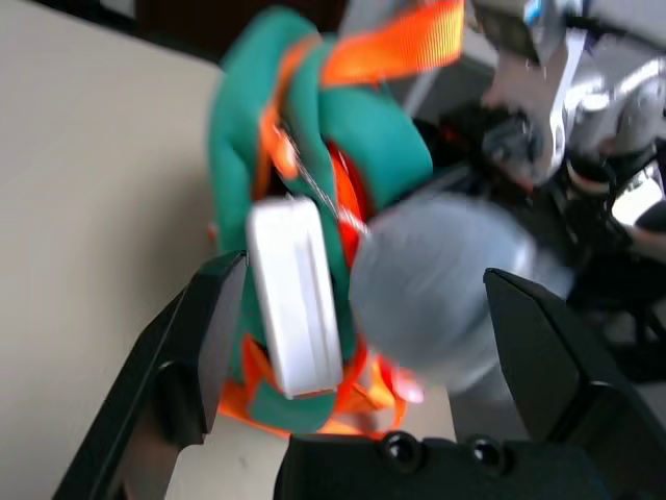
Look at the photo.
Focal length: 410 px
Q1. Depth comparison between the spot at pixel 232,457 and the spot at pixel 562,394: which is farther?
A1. the spot at pixel 232,457

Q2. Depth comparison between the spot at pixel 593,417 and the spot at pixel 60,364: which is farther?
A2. the spot at pixel 60,364

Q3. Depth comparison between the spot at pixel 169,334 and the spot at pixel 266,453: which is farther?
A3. the spot at pixel 266,453

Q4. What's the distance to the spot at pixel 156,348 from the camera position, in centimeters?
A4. approximately 8.0 cm

